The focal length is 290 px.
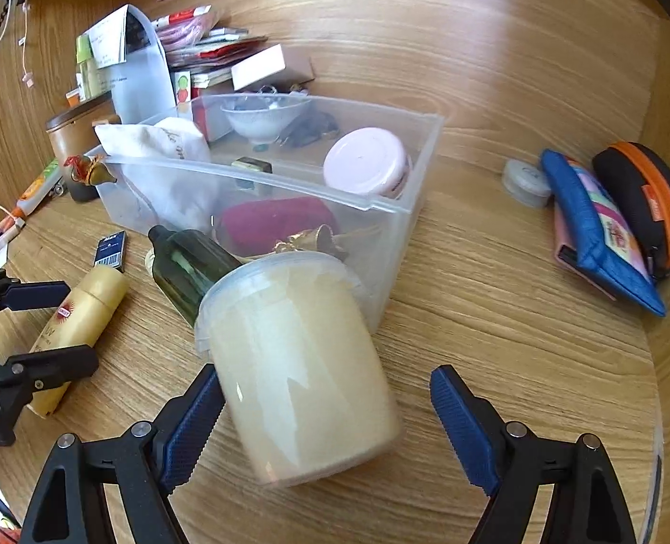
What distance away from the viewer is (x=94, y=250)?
0.188 m

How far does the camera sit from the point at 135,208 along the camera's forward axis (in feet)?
0.594

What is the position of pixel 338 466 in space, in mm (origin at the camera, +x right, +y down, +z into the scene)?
(1, 56, 71)

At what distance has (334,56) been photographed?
0.961ft

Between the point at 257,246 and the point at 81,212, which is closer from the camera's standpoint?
the point at 257,246

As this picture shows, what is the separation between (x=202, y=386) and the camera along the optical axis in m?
0.086

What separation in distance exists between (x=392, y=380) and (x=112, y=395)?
14.8cm

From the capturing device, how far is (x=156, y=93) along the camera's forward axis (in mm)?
257

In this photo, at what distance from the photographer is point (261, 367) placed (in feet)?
0.273

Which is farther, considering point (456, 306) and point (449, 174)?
point (449, 174)

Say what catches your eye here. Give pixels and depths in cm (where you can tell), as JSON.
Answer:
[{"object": "glass bowl", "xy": [264, 115]}, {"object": "pink jar", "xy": [368, 163], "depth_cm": 18.8}, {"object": "black-orange case", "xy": [646, 200]}, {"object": "blue pouch", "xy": [602, 238]}, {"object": "cream plastic tub", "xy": [298, 367], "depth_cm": 8.3}]

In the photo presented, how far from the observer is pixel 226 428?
111 mm

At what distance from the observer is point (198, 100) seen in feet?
0.847

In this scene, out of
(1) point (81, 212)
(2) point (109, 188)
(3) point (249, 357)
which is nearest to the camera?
(3) point (249, 357)

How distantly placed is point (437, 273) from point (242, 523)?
18.1cm

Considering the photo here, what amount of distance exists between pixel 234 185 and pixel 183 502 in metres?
0.143

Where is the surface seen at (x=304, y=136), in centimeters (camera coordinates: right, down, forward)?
(-2.8, -13.2, 26.2)

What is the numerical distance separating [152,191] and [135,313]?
0.079 m
